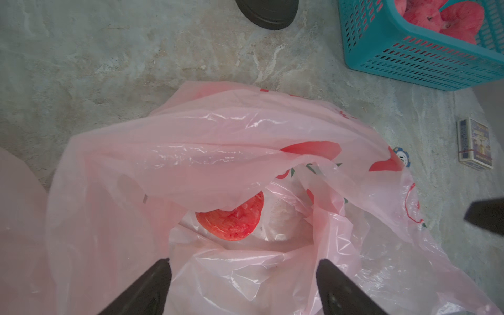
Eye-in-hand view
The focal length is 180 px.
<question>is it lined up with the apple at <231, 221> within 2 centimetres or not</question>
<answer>No.</answer>
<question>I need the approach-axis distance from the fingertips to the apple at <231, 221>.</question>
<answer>Roughly 2.4 inches.</answer>
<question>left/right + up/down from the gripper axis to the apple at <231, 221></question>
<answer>0.5 inches to the left / 1.2 inches down.</answer>
